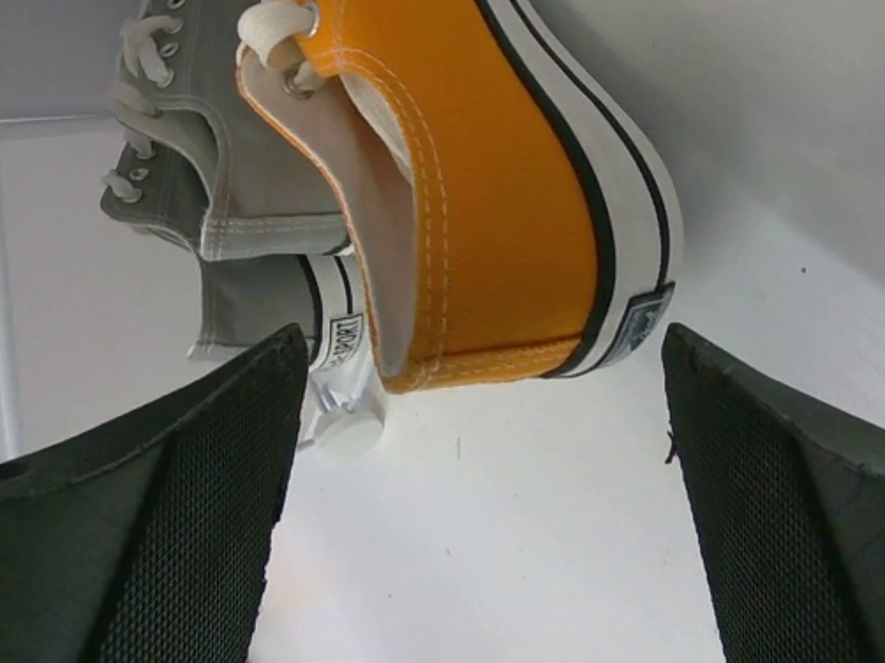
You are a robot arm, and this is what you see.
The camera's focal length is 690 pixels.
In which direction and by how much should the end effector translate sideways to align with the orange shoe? The lateral shift required before the jaws line up with the orange shoe is 0.007 meters right.
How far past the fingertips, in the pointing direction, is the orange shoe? Only counting the approach direction, the orange shoe is forward of the fingertip plane by 0.021 meters.
